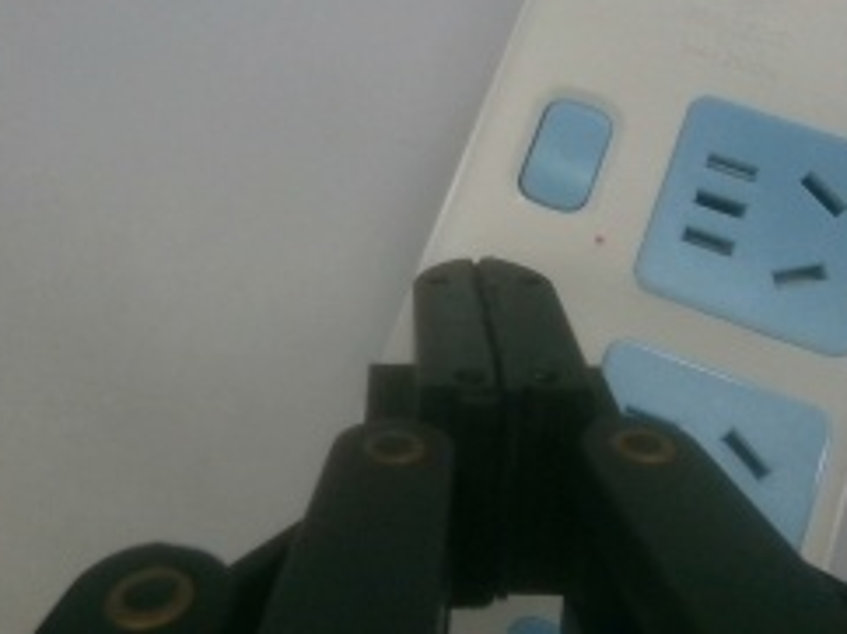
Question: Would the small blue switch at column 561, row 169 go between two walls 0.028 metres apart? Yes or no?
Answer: yes

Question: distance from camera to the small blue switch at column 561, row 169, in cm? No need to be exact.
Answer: ~12 centimetres

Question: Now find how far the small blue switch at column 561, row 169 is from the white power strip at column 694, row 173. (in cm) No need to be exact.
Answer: ~2 centimetres

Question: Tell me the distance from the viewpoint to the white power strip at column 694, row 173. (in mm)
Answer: ~120 millimetres

